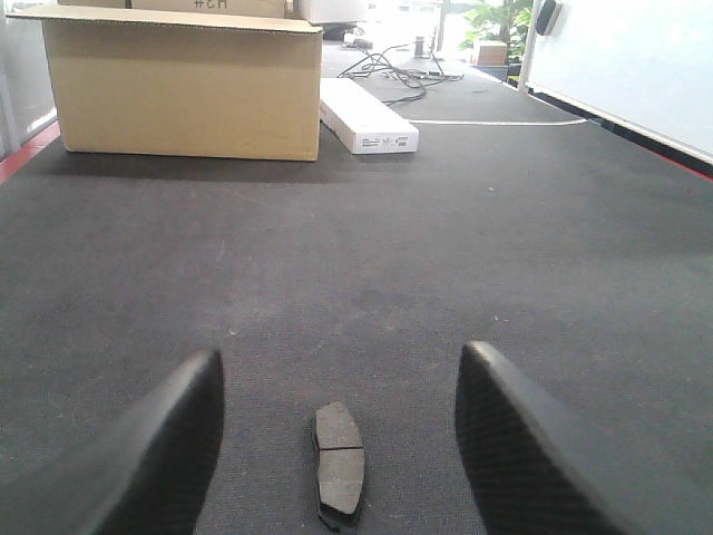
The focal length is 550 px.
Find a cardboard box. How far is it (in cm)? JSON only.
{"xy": [149, 83], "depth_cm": 94.4}
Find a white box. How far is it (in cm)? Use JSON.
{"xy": [370, 128], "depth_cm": 110.6}
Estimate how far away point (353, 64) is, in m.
2.227
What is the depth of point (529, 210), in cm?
88.3
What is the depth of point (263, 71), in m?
0.952
